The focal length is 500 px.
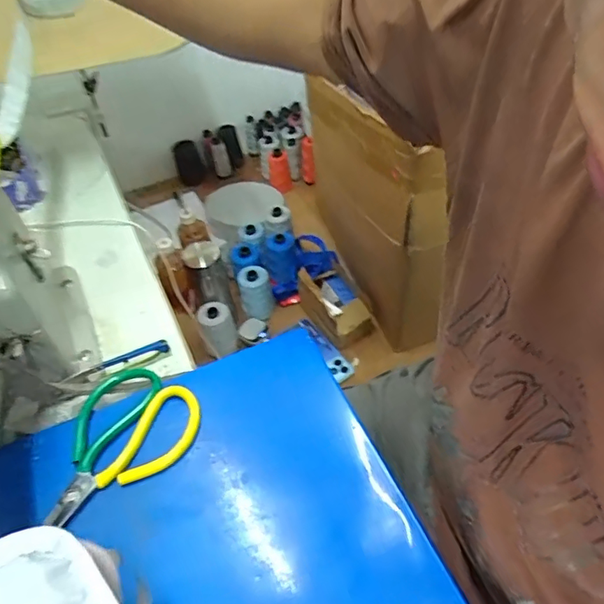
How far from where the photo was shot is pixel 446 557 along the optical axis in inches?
19.47

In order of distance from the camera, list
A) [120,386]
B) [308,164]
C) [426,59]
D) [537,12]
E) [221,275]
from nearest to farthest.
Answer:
[537,12] → [426,59] → [120,386] → [221,275] → [308,164]

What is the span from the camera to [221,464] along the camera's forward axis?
43.5 cm

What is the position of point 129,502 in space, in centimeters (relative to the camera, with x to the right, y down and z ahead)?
(-14.3, 16.7, 41.4)

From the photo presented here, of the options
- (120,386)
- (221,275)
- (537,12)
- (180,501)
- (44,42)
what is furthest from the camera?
(221,275)

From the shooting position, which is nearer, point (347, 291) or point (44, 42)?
point (44, 42)

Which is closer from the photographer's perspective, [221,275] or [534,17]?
[534,17]

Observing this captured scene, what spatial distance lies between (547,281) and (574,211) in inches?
1.47

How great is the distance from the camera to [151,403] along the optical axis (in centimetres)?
46.2

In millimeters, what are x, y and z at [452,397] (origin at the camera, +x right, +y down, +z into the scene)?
(129, 82, 427)

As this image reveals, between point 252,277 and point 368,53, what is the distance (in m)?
0.684

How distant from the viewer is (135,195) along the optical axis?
4.606 feet

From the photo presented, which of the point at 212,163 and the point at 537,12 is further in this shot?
the point at 212,163

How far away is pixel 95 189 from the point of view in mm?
732

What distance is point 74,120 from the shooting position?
900 millimetres

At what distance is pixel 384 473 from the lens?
0.434 meters

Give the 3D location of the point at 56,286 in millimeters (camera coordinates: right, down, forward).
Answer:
(-293, -19, 592)

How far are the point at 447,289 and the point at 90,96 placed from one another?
2.580ft

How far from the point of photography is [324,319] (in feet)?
3.229

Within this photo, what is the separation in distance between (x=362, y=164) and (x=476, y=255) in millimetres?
566

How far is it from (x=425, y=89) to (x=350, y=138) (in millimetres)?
502

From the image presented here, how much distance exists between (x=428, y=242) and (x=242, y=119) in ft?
2.731

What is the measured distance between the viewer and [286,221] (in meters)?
1.136
